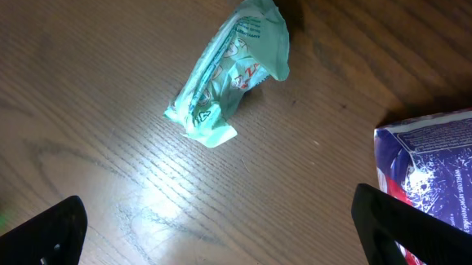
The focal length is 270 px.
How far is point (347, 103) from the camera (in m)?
0.205
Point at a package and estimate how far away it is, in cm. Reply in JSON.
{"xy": [425, 147], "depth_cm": 16.0}
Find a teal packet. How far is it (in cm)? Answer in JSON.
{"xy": [255, 50], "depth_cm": 16.0}
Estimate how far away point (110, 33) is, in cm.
22.5
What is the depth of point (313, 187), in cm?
22.3
